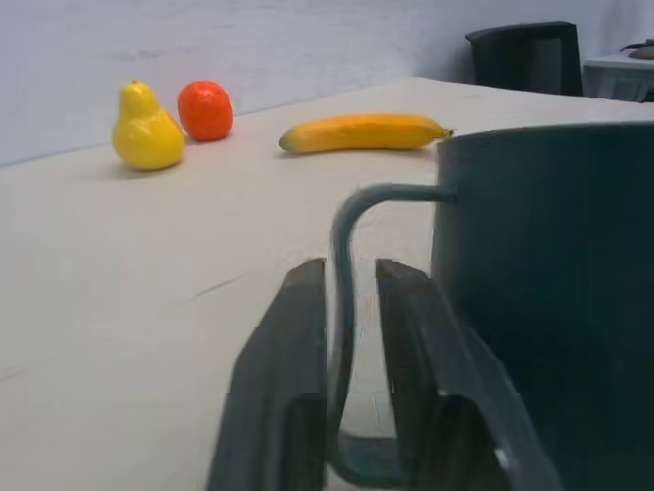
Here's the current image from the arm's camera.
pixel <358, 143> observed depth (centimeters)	42.4
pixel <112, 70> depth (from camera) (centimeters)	51.6
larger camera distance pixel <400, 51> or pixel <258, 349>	pixel <400, 51>
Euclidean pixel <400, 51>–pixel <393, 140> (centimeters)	50.5
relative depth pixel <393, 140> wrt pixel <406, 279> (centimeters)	33.6
